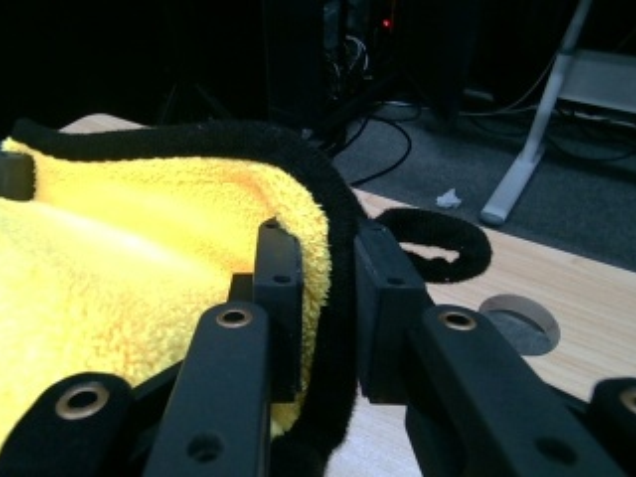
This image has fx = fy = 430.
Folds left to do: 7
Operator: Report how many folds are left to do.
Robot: There are 7 folds left to do.
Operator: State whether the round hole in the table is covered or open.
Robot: The round hole in the table is open.
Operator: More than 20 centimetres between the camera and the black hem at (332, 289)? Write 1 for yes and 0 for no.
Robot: 0
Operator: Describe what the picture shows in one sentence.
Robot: A black two-fingered gripper is at the edge of a fluffy yellow cloth with a black border on a light wooden table, with cables and a grey carpeted floor in the background.
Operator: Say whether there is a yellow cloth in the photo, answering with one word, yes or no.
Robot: Yes
